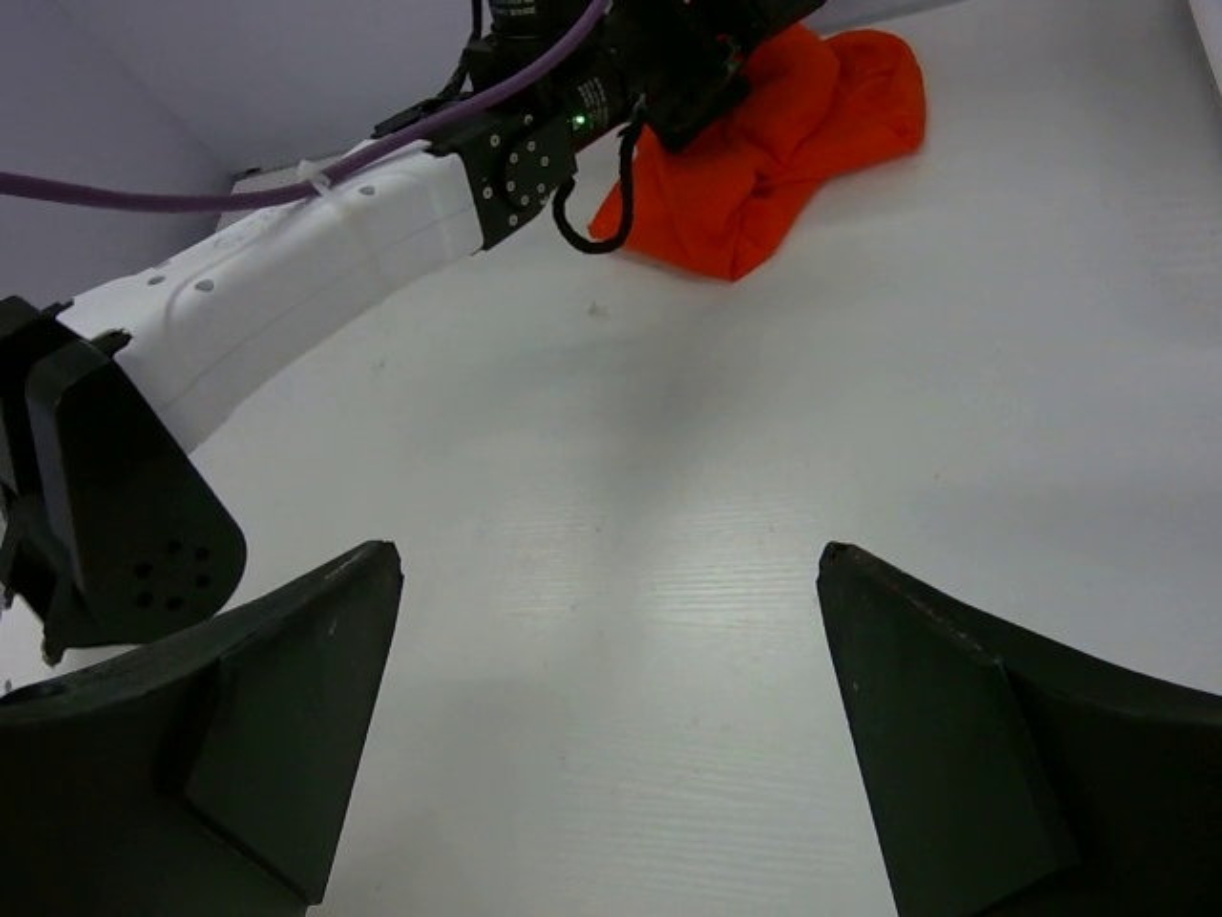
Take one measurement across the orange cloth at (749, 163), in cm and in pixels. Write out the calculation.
Physical span ≈ 25.3 cm
Edges: (633, 250), (908, 46)
Span in pixels = √((908 − 633)² + (250 − 46)²) = 342 px
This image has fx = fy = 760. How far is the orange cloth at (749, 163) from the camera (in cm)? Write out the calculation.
Depth = focal length × physical span / span in pixels = 760 × 25.3 / 342 = 56.2 cm
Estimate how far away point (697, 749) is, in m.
0.40
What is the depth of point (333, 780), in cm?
11.6
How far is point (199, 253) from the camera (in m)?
0.31
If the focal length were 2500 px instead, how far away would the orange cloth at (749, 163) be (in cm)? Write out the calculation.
Depth = focal length × physical span / span in pixels = 2500 × 25.3 / 342 = 184.9 cm
